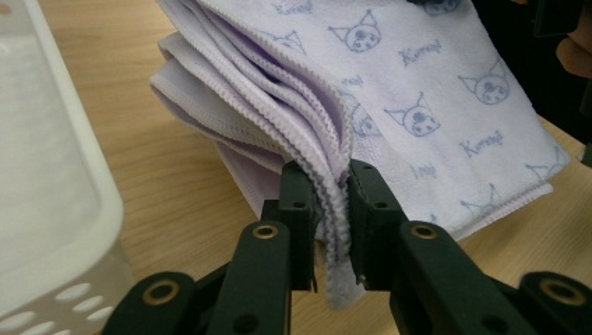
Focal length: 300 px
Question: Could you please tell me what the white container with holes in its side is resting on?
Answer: A light wooden surface

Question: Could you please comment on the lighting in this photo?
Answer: The lighting is soft and somewhat dim, with the upper right corner quite dark.

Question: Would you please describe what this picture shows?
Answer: A black robotic gripper is pinching the edge of a folded pale lavender cloth printed with blue cartoon characters, above a wooden surface with a white perforated basket on the left.

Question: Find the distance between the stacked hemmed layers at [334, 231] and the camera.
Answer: 0.095 m

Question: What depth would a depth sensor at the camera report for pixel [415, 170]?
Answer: 0.154 m

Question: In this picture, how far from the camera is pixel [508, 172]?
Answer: 0.174 m

